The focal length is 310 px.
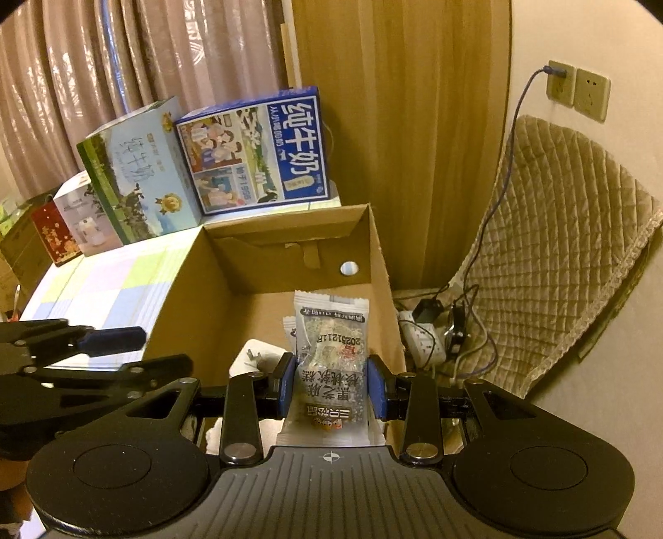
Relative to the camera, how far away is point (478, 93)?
57.2cm

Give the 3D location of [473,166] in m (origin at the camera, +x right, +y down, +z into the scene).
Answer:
(0.376, -0.316, 0.714)

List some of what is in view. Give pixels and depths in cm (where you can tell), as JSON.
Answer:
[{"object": "white box", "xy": [81, 220], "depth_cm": 52.3}, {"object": "quilted chair", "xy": [555, 249], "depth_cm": 48.1}, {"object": "open cardboard box", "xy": [381, 265]}, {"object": "power strip", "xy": [423, 342], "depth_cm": 66.7}, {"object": "green-and-pale-blue case", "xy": [139, 170], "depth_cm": 48.7}, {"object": "clear snack packet", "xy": [330, 365]}]

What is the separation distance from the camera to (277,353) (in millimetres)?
338

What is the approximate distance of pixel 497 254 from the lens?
2.236 feet

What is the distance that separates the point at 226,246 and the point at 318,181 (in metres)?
0.28

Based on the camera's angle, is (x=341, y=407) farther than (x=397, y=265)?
No

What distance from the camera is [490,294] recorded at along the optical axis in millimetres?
718

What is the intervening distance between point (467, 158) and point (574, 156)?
1.087 ft

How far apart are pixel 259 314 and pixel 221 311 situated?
2.12 inches

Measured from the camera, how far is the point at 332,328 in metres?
0.14

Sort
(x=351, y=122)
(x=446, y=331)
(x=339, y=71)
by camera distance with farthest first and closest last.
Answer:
1. (x=446, y=331)
2. (x=351, y=122)
3. (x=339, y=71)

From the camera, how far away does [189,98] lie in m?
1.14

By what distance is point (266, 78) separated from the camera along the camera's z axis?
115.1 cm

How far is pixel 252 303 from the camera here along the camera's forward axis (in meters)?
0.43

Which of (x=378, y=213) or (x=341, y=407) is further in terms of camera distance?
(x=378, y=213)

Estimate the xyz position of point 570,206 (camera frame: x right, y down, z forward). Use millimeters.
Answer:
(435, -146, 426)

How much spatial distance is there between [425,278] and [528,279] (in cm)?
42.1
